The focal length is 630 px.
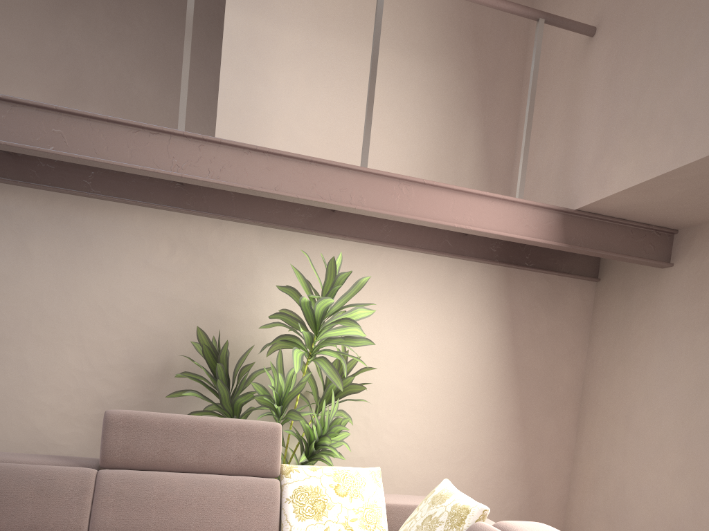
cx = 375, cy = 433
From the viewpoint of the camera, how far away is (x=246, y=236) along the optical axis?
3.69 metres

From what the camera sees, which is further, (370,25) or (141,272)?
(370,25)

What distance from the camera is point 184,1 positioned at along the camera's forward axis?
5.10m

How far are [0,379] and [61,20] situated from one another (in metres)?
3.29

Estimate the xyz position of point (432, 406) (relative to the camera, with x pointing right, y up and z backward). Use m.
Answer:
(0.37, 0.17, -4.12)

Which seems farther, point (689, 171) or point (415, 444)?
point (415, 444)

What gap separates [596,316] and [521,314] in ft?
1.78

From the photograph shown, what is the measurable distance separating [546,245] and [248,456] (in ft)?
6.49

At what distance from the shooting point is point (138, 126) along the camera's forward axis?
2820 mm

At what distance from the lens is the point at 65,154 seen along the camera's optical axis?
2739 millimetres

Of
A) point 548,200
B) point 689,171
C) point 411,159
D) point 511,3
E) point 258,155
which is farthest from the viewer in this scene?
point 411,159

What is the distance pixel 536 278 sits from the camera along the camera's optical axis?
13.8 ft

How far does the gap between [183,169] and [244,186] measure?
28 cm

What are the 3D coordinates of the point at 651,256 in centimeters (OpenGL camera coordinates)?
(159, 102, -362)

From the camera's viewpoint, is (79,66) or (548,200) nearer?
(548,200)

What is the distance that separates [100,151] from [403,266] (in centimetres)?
183

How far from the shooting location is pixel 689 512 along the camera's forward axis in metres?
3.38

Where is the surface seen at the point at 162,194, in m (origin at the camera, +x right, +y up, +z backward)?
(-1.20, 1.34, -3.52)

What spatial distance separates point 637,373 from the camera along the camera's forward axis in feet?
12.7

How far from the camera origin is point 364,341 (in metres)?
3.18

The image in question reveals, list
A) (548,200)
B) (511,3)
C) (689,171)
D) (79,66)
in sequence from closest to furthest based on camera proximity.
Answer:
(689,171) < (511,3) < (548,200) < (79,66)

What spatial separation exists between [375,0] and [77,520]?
11.4 feet

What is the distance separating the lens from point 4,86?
4.82 m
